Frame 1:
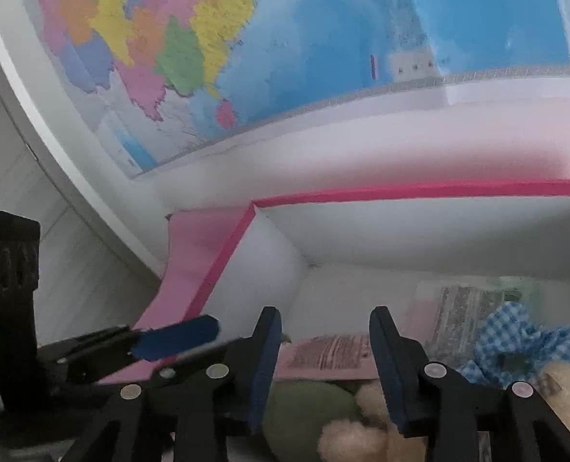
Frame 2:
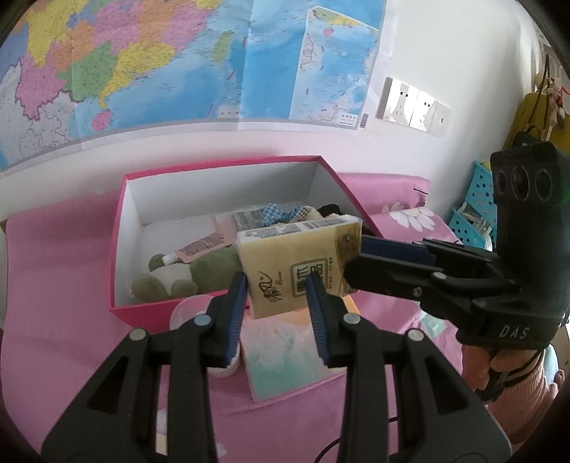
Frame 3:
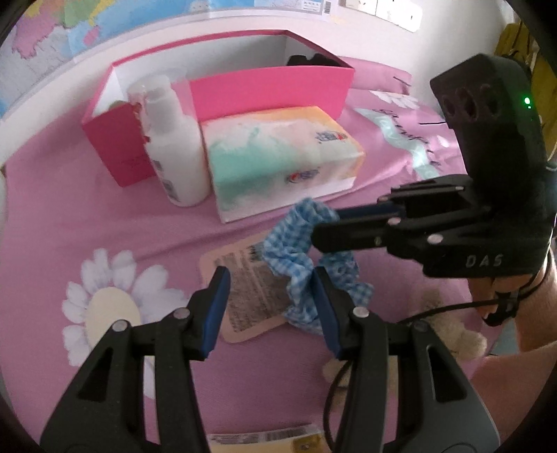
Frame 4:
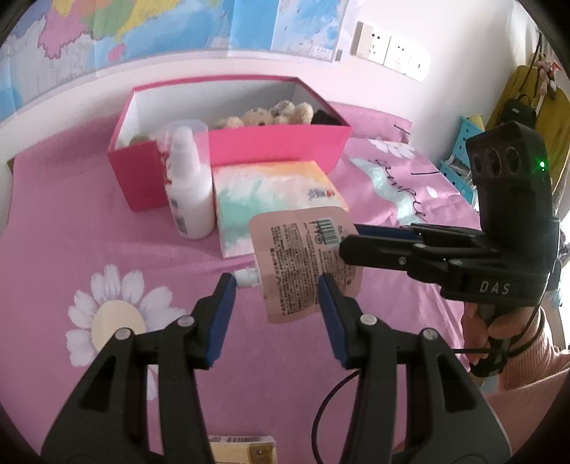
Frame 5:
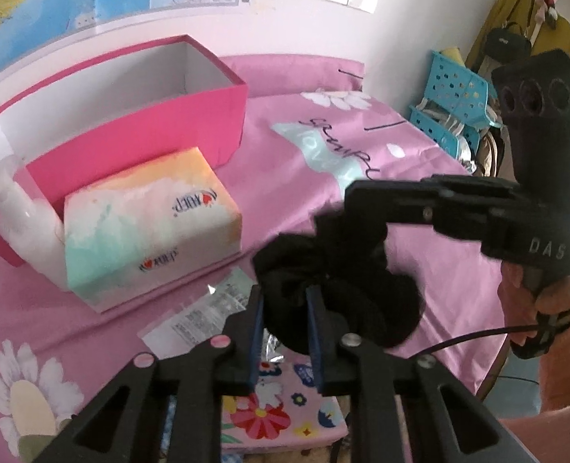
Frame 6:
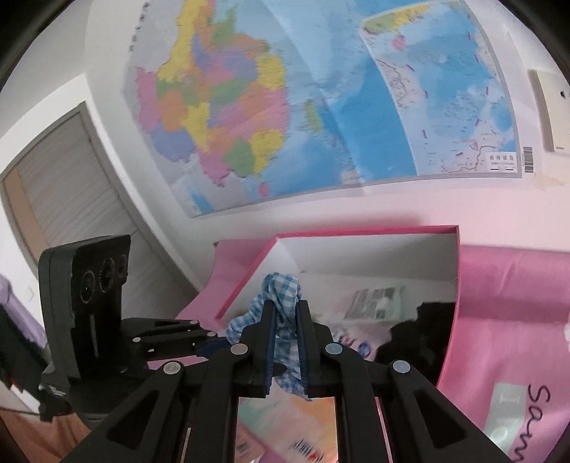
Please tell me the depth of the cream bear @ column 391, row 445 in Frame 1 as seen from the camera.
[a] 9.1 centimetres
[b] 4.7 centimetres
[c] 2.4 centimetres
[a] 9.1 centimetres
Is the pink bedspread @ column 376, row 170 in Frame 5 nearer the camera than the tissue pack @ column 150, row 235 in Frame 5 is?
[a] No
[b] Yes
[a] No
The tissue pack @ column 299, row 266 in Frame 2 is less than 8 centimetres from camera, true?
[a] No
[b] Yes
[a] No
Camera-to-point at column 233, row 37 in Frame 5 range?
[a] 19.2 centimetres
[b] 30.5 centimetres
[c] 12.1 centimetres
[b] 30.5 centimetres
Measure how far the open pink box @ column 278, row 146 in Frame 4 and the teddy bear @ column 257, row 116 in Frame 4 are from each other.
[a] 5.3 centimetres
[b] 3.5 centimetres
[a] 5.3 centimetres
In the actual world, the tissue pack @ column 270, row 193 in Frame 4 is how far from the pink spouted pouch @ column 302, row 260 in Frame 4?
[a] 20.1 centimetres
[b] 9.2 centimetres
[b] 9.2 centimetres
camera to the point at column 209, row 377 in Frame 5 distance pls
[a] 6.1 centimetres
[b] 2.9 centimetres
[a] 6.1 centimetres
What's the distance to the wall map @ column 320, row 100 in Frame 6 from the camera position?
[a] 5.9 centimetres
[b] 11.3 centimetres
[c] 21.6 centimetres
[c] 21.6 centimetres
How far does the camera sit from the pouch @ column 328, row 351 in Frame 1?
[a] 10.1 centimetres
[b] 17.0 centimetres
[b] 17.0 centimetres
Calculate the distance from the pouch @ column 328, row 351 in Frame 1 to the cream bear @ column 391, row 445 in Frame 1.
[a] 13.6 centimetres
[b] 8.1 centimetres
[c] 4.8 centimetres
[b] 8.1 centimetres
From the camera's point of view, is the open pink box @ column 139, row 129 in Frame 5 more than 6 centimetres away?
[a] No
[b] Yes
[b] Yes
